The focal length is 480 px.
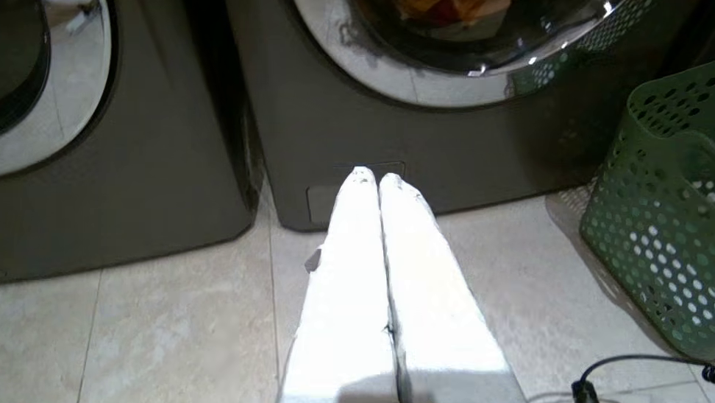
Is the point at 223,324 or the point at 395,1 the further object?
the point at 223,324

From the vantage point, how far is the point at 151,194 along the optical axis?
2.563ft

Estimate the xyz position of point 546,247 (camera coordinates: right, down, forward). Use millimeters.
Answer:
(363, 91, 935)

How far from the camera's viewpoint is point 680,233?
0.689 m

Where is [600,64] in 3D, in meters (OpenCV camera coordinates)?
(0.371, -0.209, 0.753)

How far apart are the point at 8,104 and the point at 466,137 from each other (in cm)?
67.0

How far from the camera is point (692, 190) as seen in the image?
639mm

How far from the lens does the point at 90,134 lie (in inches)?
25.77

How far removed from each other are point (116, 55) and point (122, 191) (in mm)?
262

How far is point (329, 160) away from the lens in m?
0.798

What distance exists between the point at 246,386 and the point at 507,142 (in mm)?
613

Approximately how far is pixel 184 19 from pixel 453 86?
0.380 m

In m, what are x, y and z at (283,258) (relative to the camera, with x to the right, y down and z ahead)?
(-0.148, 0.114, 0.932)

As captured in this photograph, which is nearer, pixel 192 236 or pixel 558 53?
pixel 558 53

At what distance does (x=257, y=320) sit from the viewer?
85.6 centimetres

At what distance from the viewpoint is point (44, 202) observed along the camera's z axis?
738 millimetres

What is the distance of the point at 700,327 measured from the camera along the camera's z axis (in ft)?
2.370

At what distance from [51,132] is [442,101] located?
0.556m

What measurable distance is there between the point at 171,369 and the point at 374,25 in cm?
65.0

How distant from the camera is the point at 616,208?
0.804 m

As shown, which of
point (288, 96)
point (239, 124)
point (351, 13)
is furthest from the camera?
point (239, 124)

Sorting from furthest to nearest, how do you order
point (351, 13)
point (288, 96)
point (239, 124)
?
point (239, 124), point (288, 96), point (351, 13)

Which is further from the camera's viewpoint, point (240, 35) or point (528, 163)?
point (528, 163)
